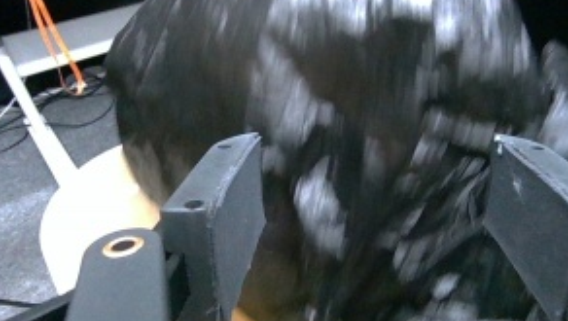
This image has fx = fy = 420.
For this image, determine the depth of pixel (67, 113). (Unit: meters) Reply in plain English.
The camera is 1.78 m from pixel (67, 113).
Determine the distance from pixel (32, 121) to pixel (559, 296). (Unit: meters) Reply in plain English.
1.80 m or so.
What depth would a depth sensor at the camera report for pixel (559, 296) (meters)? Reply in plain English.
I'd say 0.07 m.
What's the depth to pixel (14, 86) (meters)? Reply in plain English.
Roughly 1.51 m.
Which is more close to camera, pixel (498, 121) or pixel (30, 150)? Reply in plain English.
The nearer one is pixel (498, 121).
